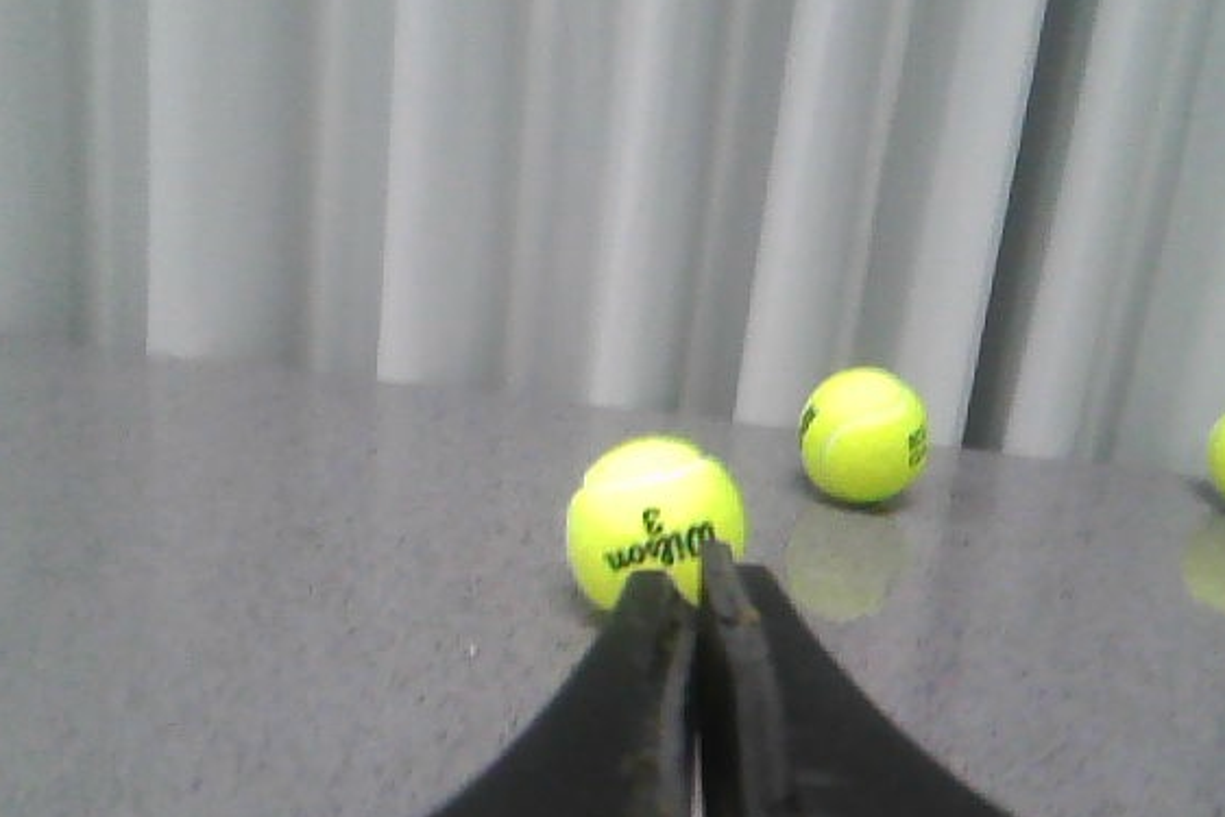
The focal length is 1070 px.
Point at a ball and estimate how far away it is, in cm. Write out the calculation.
Position in the image: (862, 425)
Endpoints: (863, 369), (863, 502)
Span in the image = 502 - 369 = 133 px
Physical span ~ 6.7 cm
Depth = focal length * physical span / span in the image = 1070 * 6.7 / 133 = 53.9 cm
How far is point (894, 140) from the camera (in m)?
0.653
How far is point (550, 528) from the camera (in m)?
0.472
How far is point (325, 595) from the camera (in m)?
0.390
